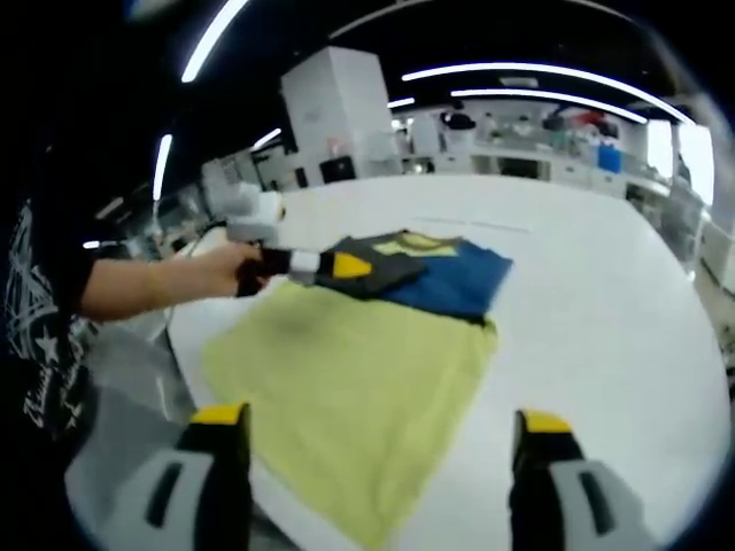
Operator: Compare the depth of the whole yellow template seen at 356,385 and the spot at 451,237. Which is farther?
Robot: The spot at 451,237 is further away.
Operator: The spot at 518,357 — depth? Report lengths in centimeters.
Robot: Roughly 19.7 cm.
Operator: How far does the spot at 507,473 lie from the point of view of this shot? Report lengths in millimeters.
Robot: Around 123 mm.
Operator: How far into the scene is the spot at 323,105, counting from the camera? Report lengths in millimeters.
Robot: The depth is 2338 mm.
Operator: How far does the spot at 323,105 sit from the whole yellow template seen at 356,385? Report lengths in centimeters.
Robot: Roughly 336.9 cm in a straight line.
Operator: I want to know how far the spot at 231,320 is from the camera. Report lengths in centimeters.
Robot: About 37.4 cm.
